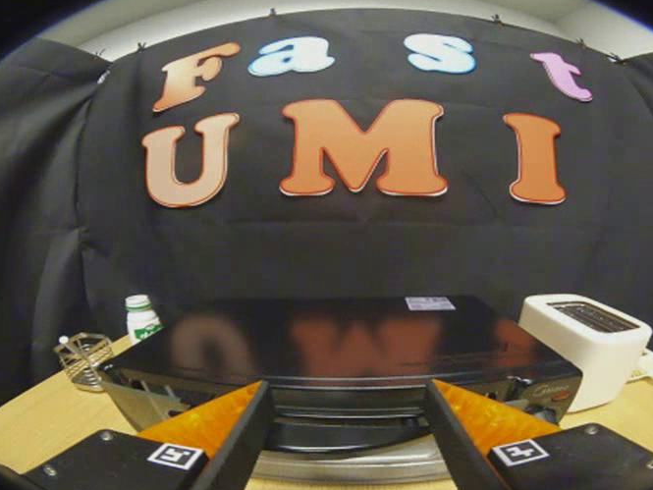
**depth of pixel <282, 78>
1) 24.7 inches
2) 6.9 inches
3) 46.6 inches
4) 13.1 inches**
1)

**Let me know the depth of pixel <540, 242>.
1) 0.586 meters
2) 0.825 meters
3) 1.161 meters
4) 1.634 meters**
1)

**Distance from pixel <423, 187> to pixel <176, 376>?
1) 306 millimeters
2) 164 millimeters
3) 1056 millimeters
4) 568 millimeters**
4)

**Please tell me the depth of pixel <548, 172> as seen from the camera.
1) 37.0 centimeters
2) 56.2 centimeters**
2)

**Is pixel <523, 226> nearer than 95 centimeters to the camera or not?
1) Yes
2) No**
1)

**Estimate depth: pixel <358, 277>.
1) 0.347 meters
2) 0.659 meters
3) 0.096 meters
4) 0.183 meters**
2)

